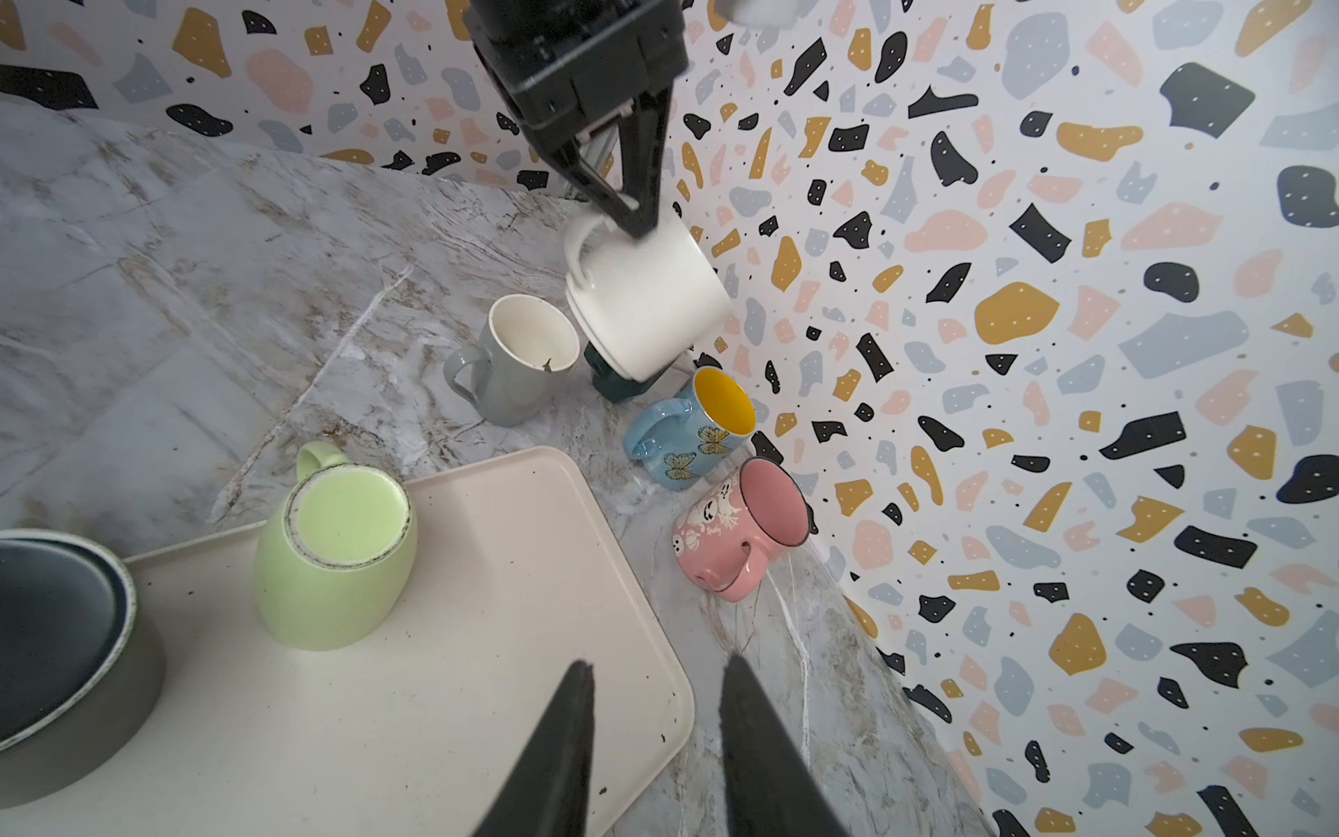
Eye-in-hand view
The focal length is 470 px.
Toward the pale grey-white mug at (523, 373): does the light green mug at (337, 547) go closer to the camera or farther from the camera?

Farther

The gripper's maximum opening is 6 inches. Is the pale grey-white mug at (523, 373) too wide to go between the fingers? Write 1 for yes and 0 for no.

0

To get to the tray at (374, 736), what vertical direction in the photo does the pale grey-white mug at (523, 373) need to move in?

Down

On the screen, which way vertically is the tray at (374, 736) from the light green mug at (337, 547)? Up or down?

Down

